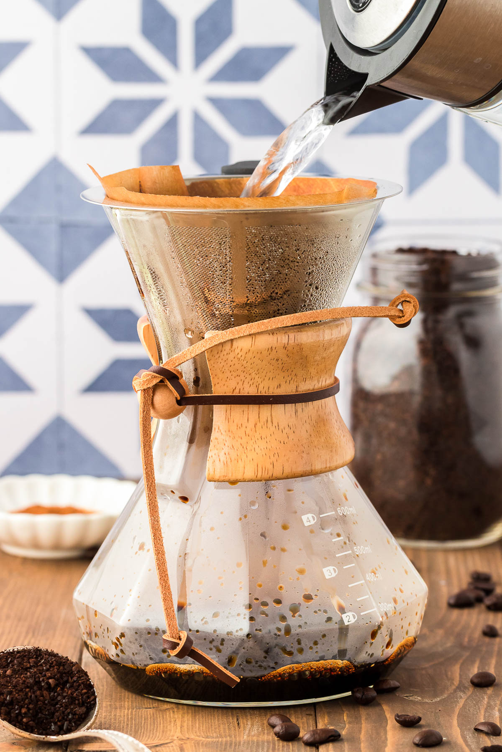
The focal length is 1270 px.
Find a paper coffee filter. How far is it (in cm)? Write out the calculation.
Pixel: (226, 189)
Opposite edges: (102, 185), (375, 194)
Span in the image = √((375 - 102)² + (194 - 185)²) = 273 px
True span ≈ 11.2 cm
Distance from the camera = focal length · true span / span in the image = 1270 · 11.2 / 273 = 52.1 cm
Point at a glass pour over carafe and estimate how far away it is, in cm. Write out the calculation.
Pixel: (247, 534)
Opposite edges: (240, 211), (255, 704)
Span in the image = √((255 - 240)² + (704 - 211)²) = 493 px
True span ≈ 19.2 cm
Distance from the camera = focal length · true span / span in the image = 1270 · 19.2 / 493 = 49.5 cm
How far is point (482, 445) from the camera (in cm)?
68.1
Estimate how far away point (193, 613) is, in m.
0.491
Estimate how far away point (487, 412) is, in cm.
68.4
